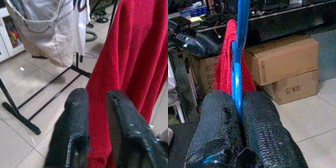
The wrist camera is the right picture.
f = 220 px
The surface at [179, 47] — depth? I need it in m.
Estimated at 0.403 m.
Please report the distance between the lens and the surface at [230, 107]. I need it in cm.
Estimated at 7.9 cm.
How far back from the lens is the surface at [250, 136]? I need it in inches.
Roughly 2.7 in from the viewpoint.
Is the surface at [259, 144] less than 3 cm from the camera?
No
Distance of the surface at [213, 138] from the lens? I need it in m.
Roughly 0.062 m.
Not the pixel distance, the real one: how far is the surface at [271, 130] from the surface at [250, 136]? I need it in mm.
Looks like 6 mm.
